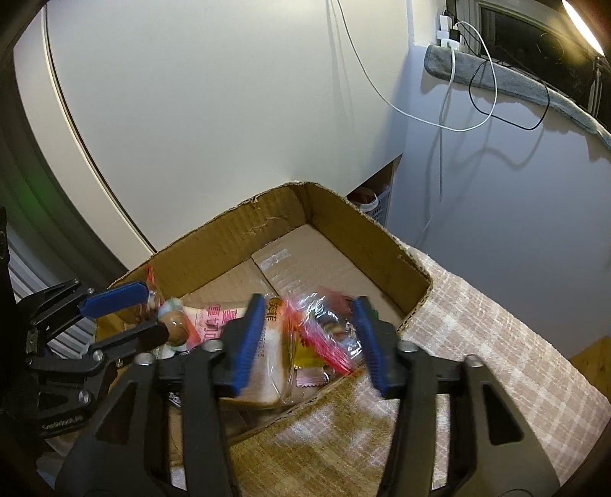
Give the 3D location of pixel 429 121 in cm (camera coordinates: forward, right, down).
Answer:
(47.6, 30.5, -30.3)

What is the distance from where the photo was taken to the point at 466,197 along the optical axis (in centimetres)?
51.7

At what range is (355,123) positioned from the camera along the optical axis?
0.399 m

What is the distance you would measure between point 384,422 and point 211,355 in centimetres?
15.0

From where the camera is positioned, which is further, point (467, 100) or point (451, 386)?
point (467, 100)

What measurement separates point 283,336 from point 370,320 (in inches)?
3.39

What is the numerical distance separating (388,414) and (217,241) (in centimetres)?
21.9

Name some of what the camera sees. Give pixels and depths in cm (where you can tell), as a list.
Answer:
- egg [175,322]: 14.9 cm
- red-edged clear snack bag [324,332]
- open cardboard box [266,229]: 24.8 cm
- tablecloth [477,335]: 16.2 cm

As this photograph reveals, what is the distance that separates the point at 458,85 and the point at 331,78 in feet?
1.027

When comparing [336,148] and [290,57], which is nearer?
[290,57]

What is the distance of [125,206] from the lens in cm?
19.8

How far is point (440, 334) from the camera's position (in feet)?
0.563

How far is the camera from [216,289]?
9.08 inches

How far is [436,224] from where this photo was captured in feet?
2.140

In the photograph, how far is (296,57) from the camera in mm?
243

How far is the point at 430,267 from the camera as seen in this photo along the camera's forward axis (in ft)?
0.712

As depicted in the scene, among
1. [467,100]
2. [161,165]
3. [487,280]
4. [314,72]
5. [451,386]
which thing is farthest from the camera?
[487,280]

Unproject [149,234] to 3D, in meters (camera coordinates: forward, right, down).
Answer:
(0.236, -0.189, -0.010)
